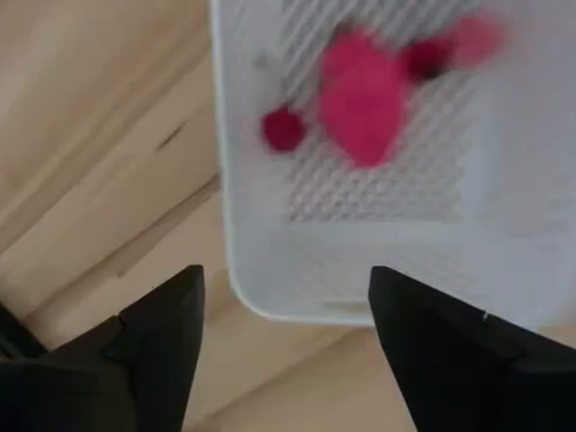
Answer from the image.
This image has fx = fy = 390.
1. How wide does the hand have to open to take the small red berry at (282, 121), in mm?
23 mm.
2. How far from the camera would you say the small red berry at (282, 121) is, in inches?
8.9 in.
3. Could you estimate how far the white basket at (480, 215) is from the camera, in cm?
23.9 cm.
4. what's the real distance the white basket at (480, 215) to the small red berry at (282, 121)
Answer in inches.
5.3 in.
